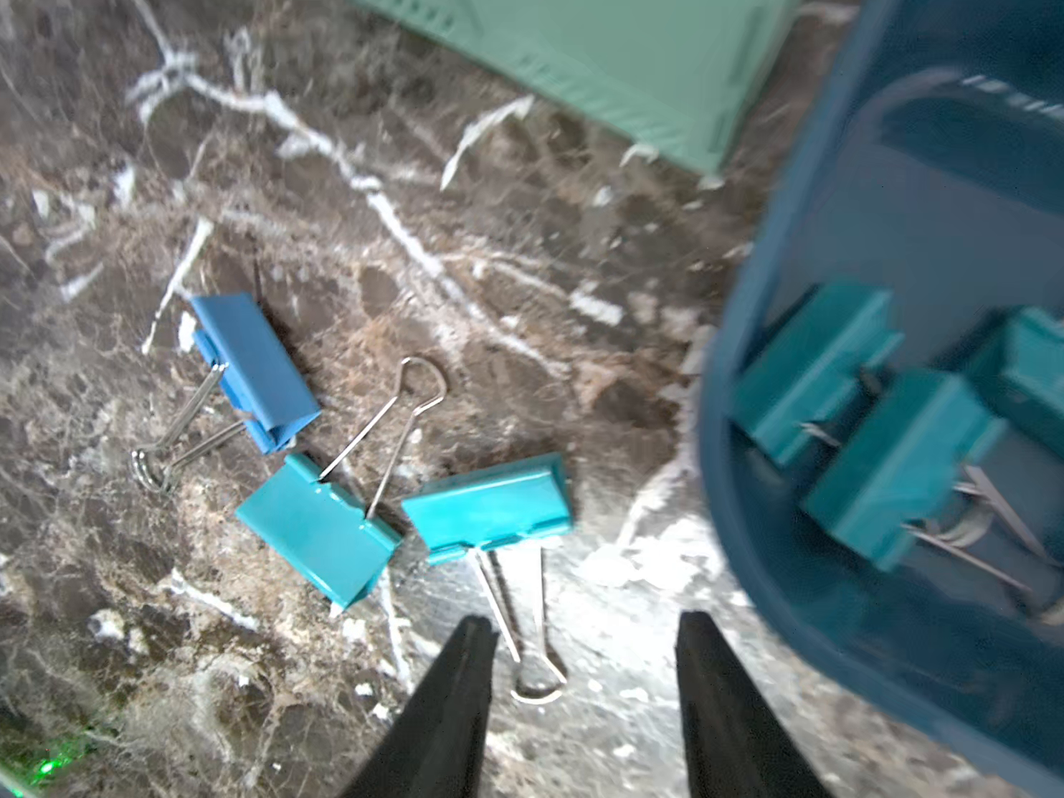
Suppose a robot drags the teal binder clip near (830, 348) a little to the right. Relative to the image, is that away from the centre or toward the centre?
Away from the centre

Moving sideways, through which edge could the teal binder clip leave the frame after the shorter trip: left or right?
Right

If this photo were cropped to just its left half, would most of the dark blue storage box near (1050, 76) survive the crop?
No

